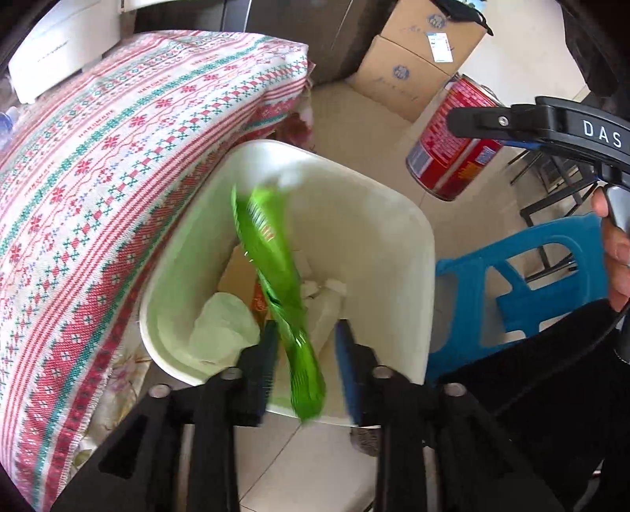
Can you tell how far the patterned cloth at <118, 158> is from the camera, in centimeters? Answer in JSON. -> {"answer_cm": 12.1}
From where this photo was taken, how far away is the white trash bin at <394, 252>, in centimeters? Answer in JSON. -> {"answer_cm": 28.5}
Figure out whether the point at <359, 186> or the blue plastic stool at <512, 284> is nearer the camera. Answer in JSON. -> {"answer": "point at <359, 186>"}
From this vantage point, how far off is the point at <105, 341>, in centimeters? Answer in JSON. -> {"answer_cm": 10.4}
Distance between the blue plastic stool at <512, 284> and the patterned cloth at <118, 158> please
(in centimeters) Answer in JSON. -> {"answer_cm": 90.8}
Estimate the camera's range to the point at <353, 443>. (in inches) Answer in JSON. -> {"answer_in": 14.8}
